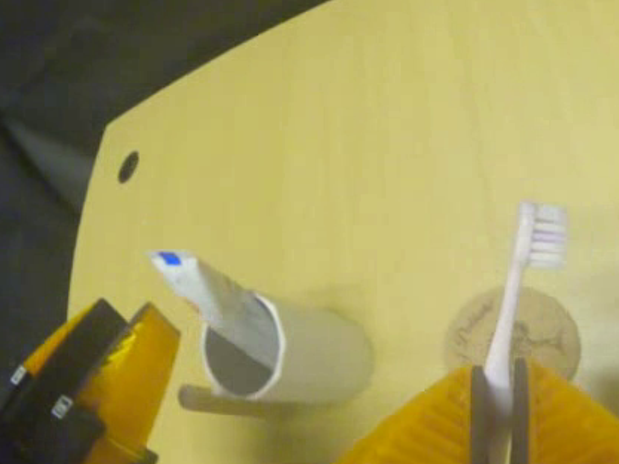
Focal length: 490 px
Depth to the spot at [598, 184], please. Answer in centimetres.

roughly 30.6 centimetres

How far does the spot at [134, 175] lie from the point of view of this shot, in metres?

roughly 0.754 metres

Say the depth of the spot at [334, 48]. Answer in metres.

roughly 0.568 metres

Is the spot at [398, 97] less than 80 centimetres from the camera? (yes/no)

yes

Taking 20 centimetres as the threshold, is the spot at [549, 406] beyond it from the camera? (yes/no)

no

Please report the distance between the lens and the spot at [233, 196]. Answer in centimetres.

roughly 56.4 centimetres

